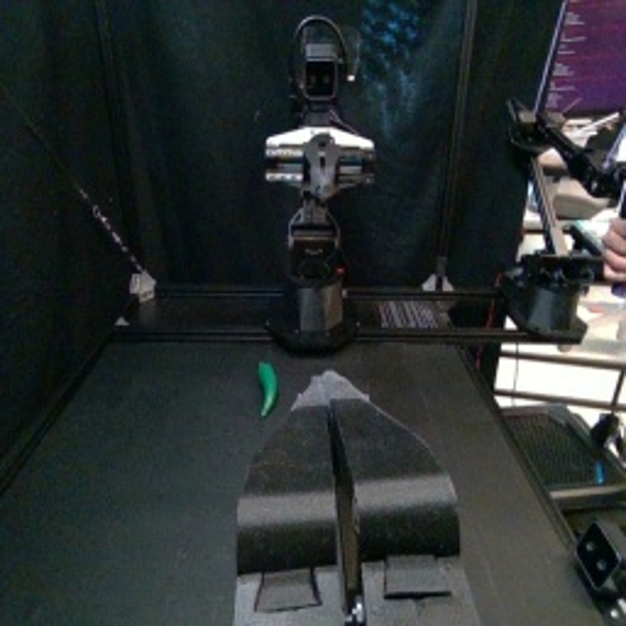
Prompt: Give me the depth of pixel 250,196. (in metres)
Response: 1.028 m.

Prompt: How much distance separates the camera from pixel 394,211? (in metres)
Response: 1.029 m.

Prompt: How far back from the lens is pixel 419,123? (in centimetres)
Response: 96.5 cm.

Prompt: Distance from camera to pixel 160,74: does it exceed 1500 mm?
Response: Nope.

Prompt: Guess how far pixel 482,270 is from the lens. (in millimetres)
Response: 1077 mm.

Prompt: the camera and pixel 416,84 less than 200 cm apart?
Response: Yep.

